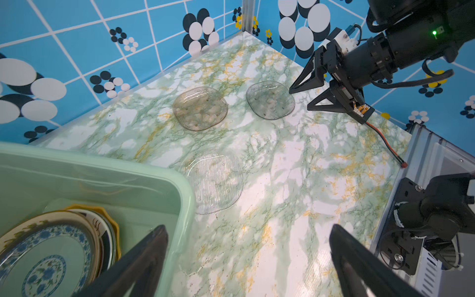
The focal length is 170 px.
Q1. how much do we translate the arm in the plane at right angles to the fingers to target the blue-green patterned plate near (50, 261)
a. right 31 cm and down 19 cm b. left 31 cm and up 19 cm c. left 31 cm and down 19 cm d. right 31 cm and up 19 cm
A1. c

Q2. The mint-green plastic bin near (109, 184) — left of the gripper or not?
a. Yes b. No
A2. a

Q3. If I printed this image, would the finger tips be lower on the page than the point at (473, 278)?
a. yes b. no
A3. b

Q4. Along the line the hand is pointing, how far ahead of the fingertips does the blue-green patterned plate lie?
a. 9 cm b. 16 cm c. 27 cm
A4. a

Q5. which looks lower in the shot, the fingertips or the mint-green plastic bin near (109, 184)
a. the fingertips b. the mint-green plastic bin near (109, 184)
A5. a

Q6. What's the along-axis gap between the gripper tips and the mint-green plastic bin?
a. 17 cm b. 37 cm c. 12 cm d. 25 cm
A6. c

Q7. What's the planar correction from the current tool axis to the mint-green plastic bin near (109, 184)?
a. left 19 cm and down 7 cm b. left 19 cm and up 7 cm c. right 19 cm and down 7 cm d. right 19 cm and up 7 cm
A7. a

